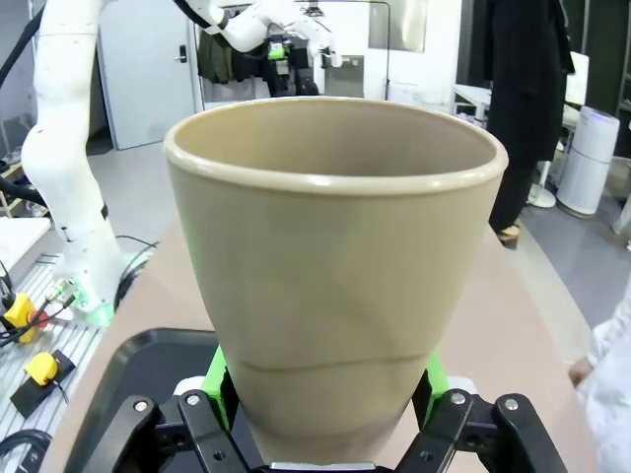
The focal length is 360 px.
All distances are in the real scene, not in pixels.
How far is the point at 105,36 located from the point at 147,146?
4.542 ft

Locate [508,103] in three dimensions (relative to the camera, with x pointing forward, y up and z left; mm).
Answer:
(1629, 755, -1003)

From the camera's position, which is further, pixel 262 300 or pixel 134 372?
pixel 134 372

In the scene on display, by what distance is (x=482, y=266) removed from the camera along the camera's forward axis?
1.704 feet

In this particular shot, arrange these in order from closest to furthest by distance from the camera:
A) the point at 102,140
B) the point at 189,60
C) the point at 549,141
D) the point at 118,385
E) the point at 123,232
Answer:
1. the point at 118,385
2. the point at 549,141
3. the point at 123,232
4. the point at 189,60
5. the point at 102,140

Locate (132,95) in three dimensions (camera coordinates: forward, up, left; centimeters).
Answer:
(333.8, 166.0, 207.2)

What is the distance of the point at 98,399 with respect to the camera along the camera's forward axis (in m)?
0.315

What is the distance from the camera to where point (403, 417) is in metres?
0.325

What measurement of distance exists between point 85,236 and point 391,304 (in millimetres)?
666

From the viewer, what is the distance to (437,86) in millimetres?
3507

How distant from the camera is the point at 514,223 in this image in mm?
2244

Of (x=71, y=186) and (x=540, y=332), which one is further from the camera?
(x=71, y=186)

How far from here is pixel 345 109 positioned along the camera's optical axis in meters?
0.114

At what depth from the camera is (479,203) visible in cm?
6.1

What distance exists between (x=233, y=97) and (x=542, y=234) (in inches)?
126.63

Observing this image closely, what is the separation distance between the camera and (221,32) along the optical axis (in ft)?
2.283

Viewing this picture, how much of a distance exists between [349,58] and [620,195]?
10.443 ft

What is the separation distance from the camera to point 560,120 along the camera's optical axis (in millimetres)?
1536

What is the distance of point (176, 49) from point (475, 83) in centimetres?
325.5

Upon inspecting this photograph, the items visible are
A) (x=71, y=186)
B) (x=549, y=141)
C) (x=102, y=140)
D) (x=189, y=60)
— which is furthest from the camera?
(x=102, y=140)

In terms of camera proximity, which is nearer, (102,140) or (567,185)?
(567,185)

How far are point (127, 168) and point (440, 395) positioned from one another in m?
3.673

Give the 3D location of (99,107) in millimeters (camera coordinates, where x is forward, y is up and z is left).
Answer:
(3925, 1848, 2973)
